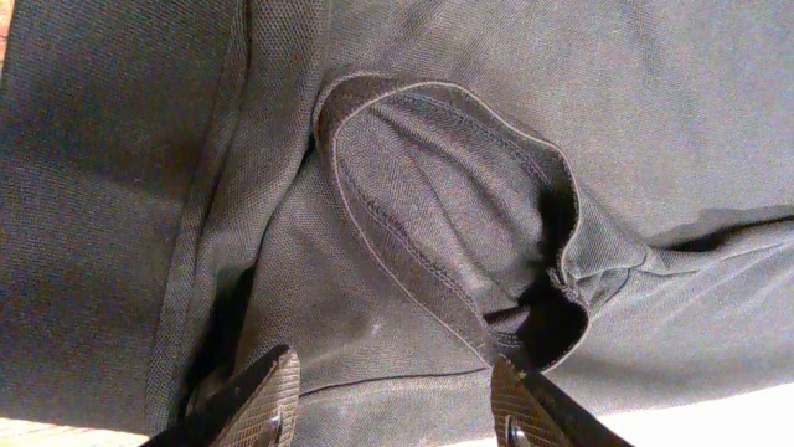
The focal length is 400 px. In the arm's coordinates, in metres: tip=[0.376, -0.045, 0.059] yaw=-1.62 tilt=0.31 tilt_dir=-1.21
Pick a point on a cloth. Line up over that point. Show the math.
Cloth: pixel (417, 250)
Spot straight below the gripper: (348, 258)
Gap right in the image ≈ 0.024 m
Gap up in the image ≈ 0.005 m
Image right, in the arm's axes = (cos(yaw), sin(yaw)) = (cos(-1.62), sin(-1.62)) = (-0.049, -0.999)
Image up, in the arm's axes = (-sin(yaw), cos(yaw)) = (0.999, -0.049)
Move = gap right × image right + gap up × image up = 0.024 × (-0.049, -0.999) + 0.005 × (0.999, -0.049) = (0.004, -0.024) m
Target = tip + move = (0.376, -0.045) + (0.004, -0.024) = (0.380, -0.069) m
Distance to move = √(0.004² + (-0.024)²) = 0.024 m
Already lined up (within 0.02 m)? 0.024 ≥ 0.02, so no
